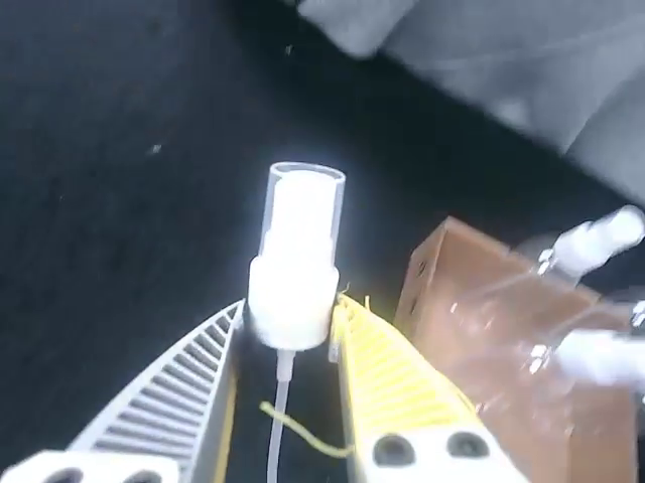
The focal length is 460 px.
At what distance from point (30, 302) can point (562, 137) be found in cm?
47.1

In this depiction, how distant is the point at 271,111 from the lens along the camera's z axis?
0.385 metres

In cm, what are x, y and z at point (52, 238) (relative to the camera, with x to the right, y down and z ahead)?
(-16.2, 0.3, 28.7)

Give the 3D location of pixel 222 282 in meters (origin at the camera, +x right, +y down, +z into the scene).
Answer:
(-0.060, 0.032, 0.304)

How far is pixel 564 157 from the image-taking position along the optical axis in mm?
467

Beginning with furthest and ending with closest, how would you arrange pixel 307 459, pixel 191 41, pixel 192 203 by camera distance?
pixel 191 41 → pixel 192 203 → pixel 307 459

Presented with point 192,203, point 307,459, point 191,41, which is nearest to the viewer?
point 307,459

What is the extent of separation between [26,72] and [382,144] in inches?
11.14

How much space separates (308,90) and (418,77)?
12.3 centimetres

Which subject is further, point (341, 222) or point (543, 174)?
point (543, 174)

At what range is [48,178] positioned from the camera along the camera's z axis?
11.99 inches

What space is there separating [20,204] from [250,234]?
146 millimetres

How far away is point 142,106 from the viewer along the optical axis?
1.154 feet

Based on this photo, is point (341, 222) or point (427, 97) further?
point (427, 97)

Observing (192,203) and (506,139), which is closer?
(192,203)

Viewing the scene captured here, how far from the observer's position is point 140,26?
389 mm

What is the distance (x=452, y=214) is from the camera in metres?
0.388

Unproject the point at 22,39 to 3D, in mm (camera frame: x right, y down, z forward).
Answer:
(-222, -149, 350)

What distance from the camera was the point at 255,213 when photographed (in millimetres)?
336

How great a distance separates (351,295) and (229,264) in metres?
0.090

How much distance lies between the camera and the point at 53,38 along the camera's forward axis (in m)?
0.359

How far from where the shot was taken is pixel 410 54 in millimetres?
434

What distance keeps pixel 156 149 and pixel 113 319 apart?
0.426 feet
